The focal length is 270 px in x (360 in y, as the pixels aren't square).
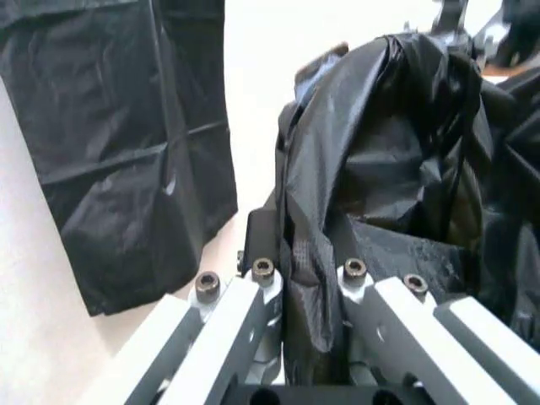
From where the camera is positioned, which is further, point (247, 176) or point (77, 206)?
point (247, 176)

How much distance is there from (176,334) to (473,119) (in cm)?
16.7

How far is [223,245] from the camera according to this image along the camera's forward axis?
542mm

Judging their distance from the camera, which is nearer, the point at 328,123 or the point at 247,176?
the point at 328,123

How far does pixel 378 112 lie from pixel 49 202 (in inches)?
12.87

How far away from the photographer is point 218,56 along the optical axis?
1.375 feet

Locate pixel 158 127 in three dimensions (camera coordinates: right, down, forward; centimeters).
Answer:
(-12.8, -6.7, 31.4)

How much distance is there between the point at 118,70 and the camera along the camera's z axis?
0.291 m

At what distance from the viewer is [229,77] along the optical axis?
1.563 feet

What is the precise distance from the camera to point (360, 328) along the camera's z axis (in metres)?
0.085

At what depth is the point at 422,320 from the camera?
67mm

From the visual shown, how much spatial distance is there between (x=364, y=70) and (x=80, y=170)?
0.297 meters

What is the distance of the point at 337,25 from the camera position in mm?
676

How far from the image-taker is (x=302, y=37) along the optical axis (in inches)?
23.34

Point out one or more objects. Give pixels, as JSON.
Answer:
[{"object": "film", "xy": [396, 168]}]

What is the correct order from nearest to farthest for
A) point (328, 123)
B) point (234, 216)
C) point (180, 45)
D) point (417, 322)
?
point (417, 322) < point (328, 123) < point (180, 45) < point (234, 216)

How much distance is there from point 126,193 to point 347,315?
0.941 feet

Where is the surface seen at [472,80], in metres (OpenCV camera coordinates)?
(0.109, -0.050, 0.145)
